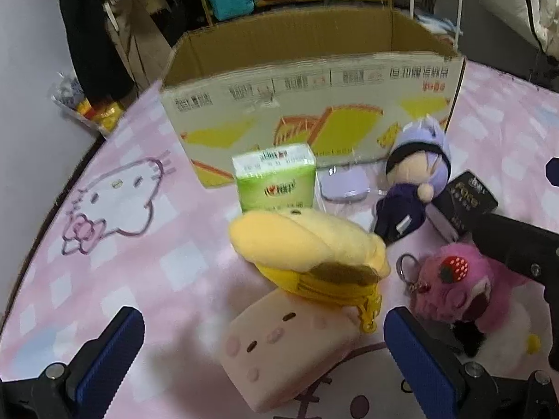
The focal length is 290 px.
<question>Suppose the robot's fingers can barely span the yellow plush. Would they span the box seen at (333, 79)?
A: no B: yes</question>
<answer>A</answer>
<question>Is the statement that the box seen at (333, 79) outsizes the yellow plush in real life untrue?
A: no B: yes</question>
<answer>A</answer>
